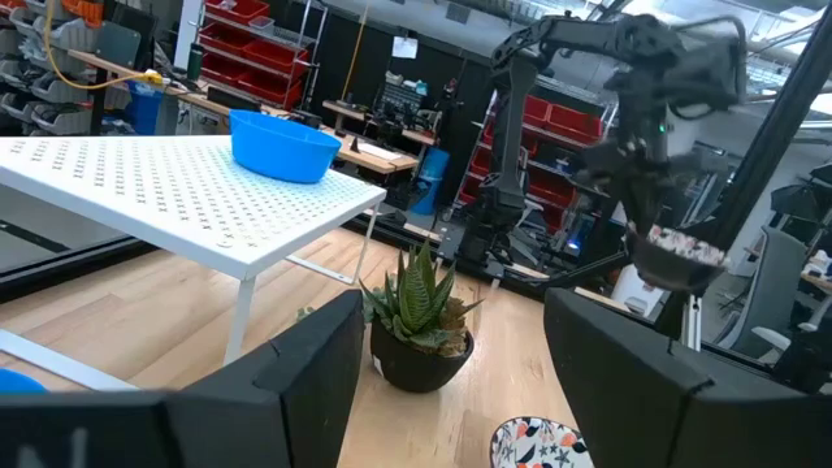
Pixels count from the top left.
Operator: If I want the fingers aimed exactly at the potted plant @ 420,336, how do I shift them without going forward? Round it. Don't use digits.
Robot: Left zero inches, down six inches
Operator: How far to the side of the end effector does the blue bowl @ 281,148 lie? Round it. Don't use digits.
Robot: Left six inches
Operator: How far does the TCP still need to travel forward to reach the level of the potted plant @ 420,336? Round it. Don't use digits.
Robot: Eight inches
